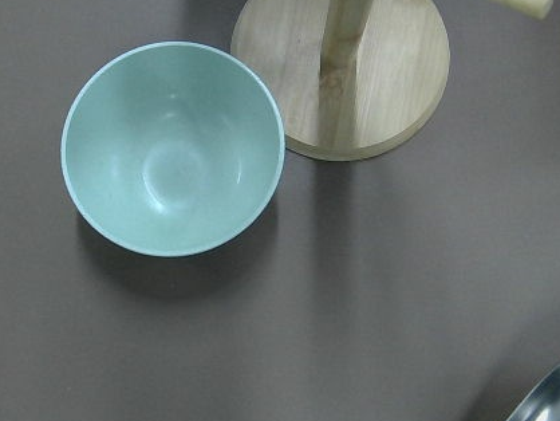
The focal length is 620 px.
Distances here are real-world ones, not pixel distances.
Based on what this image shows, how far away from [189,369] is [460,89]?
0.865 ft

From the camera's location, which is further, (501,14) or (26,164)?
(501,14)

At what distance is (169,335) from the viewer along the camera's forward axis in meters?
0.398

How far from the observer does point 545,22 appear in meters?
0.452

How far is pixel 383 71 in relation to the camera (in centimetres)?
42.9

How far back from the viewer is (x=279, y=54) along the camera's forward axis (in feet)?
1.415

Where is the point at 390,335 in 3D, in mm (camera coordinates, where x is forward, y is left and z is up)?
(402, -71, -81)

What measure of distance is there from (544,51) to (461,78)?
0.061 meters

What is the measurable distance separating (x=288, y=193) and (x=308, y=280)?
60mm

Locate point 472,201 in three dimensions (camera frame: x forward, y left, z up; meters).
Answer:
(0.422, -0.127, 0.006)

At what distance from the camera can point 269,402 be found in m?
0.391

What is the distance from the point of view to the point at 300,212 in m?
0.418

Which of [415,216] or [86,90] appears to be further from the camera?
[415,216]

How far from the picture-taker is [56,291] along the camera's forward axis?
40.2cm

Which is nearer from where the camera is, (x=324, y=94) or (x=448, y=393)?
(x=448, y=393)

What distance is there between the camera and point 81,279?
15.92 inches

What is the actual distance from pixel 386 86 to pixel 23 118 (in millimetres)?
253

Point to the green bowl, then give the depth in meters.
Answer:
(172, 148), 0.415 meters
